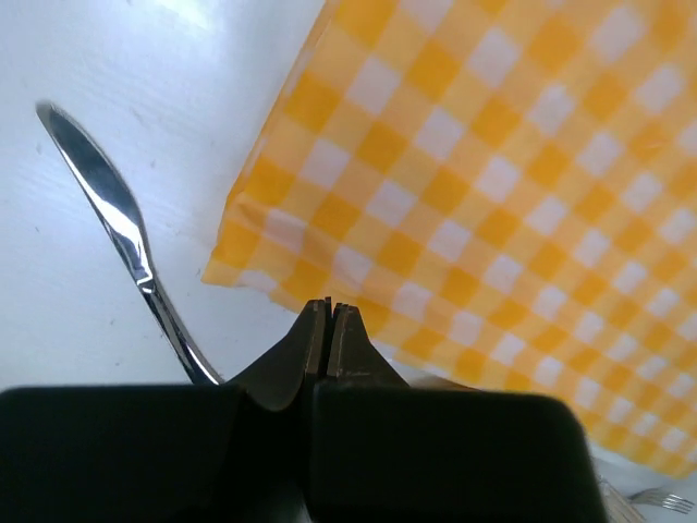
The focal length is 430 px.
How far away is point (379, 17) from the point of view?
0.21 meters

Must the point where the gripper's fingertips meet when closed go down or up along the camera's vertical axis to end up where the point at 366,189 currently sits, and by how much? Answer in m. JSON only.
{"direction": "up", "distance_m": 0.064}

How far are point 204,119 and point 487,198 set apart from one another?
0.18 m

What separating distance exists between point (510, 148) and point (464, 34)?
76 mm

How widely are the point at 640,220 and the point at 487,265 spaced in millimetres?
123

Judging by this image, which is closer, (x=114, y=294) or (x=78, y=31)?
(x=78, y=31)

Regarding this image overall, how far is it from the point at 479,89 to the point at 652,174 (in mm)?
150

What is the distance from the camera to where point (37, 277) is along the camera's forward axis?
0.847 ft

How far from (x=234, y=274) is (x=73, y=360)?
140mm

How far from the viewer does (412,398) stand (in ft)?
0.11

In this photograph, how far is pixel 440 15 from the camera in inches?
8.74

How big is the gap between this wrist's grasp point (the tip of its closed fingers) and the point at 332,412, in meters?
0.11

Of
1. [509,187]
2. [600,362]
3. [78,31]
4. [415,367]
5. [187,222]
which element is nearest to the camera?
[78,31]

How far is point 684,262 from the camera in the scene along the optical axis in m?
0.34

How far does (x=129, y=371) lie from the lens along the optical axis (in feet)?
0.99

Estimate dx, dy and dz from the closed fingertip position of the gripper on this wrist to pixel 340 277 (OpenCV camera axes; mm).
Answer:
(1, -9, 129)

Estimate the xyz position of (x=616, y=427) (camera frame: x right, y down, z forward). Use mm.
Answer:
(262, 158, 414)

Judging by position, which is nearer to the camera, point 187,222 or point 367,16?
point 367,16

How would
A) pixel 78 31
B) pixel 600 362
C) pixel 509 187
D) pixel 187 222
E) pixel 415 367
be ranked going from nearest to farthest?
pixel 78 31 → pixel 187 222 → pixel 509 187 → pixel 415 367 → pixel 600 362

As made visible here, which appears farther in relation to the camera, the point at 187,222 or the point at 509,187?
the point at 509,187

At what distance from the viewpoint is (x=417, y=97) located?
24.2cm

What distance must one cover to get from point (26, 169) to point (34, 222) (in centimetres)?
3.1

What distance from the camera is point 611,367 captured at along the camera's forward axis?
381mm

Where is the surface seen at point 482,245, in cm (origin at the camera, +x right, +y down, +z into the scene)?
(9.4, -1.4, 29.8)

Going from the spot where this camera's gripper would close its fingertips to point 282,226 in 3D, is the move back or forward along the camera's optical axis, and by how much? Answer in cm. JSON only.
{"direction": "forward", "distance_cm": 10.8}

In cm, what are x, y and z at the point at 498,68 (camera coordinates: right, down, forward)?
(8.6, -11.4, 24.5)

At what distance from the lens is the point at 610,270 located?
331 mm
